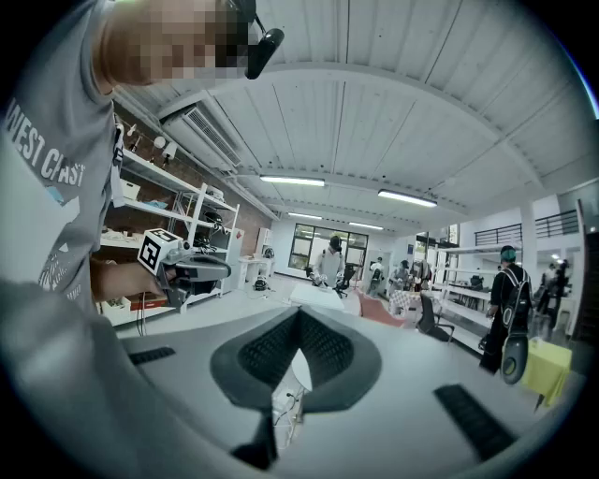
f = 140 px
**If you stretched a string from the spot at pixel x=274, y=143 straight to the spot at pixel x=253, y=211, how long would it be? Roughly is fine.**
2.6 m

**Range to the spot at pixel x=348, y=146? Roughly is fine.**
1.5 m

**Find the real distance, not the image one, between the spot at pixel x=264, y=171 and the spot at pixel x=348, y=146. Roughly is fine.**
1.5 m

